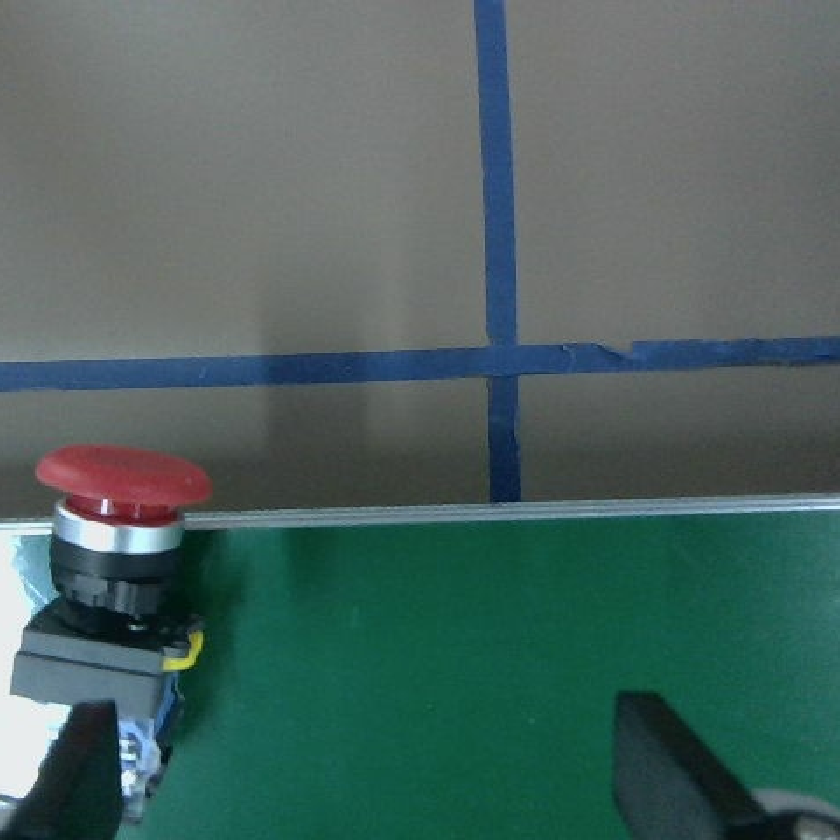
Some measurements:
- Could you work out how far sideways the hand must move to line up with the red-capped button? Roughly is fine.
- Left: 57mm
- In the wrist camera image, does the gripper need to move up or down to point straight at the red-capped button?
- Up
